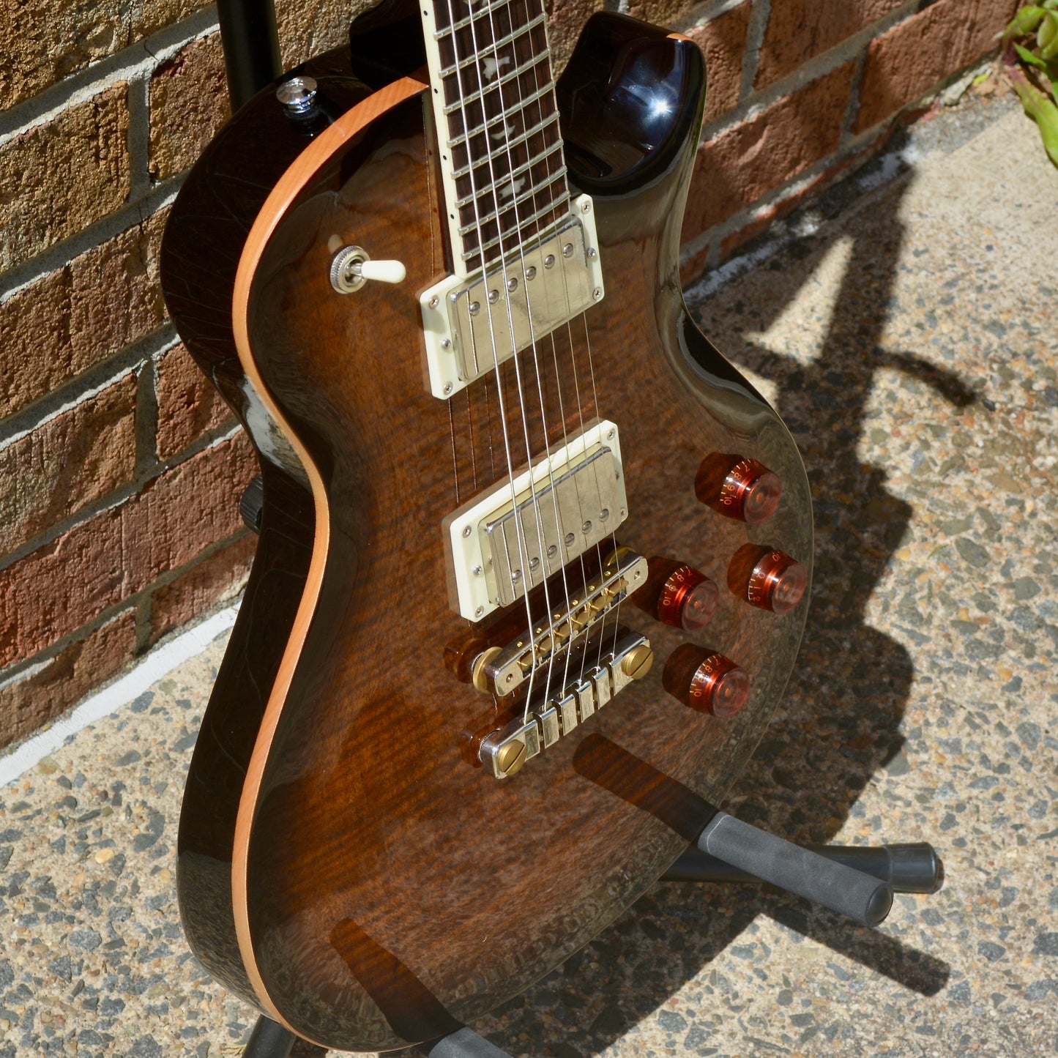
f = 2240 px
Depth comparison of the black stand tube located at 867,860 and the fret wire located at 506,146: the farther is the black stand tube.
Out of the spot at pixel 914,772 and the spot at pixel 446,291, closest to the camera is the spot at pixel 446,291.
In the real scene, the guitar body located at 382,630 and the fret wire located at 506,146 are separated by 20.2 cm, point to point.
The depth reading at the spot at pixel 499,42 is 86.1 cm.
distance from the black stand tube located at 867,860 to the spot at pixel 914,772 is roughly 12.0 cm
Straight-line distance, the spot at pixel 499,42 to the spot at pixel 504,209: 6.5 cm.
